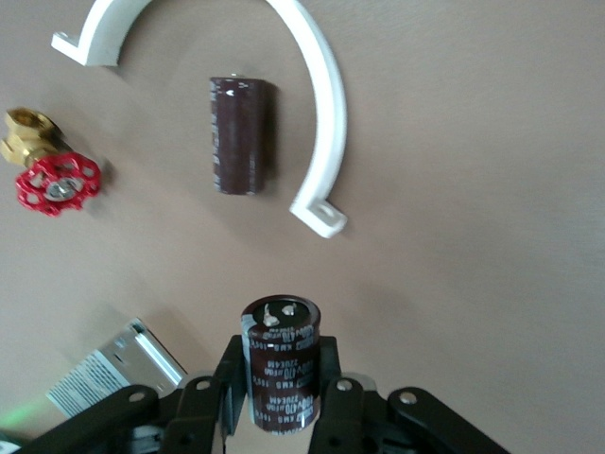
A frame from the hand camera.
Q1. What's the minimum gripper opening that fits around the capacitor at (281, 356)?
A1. 2.7 cm

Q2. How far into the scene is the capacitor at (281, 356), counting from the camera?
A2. 12.7 cm

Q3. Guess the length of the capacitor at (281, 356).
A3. 5.2 cm

